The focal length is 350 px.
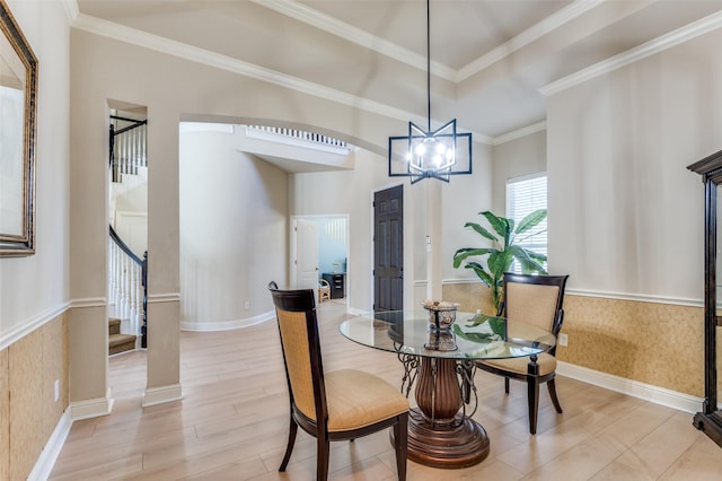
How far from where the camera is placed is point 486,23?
3.00m

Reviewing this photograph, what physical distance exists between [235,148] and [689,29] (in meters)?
5.60

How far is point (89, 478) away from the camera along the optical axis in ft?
6.13

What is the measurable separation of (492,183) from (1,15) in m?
4.99

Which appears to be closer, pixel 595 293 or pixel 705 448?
pixel 705 448

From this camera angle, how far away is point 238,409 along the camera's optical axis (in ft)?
8.80

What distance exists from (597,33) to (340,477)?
359 cm

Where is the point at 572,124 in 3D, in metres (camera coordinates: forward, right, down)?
(3.41, 2.09, -1.14)

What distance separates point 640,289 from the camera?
2904 millimetres

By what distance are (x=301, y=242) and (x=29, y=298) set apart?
5679 millimetres

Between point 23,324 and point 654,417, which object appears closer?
point 23,324

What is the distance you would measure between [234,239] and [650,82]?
5.53 metres

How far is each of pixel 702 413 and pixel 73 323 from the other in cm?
446

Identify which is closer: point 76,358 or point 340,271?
point 76,358

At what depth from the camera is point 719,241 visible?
7.64 feet

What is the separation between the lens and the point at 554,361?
2422mm

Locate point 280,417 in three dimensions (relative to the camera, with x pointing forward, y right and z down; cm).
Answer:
(254, -59, 130)

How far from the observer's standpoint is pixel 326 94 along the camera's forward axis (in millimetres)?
3582

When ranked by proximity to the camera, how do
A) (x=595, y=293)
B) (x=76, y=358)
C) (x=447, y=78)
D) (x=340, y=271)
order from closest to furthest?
(x=76, y=358), (x=595, y=293), (x=447, y=78), (x=340, y=271)

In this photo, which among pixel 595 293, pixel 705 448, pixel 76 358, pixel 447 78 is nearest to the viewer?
pixel 705 448

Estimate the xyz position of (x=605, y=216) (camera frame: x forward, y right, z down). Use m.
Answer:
(3.16, 2.23, -0.22)

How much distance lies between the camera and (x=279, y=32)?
2.78 meters

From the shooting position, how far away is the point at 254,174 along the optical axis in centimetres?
618
